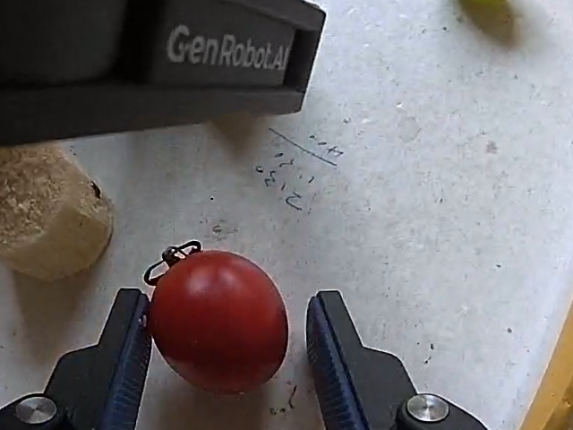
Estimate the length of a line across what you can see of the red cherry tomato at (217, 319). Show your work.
Actual size: about 3.2 cm
Endpoints: (213, 250), (223, 394)
Size in the image = sqrt((223 - 213)^2 + (394 - 250)^2) = 144 px
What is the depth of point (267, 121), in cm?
15.7
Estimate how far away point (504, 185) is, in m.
0.131
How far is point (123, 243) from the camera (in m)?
0.152
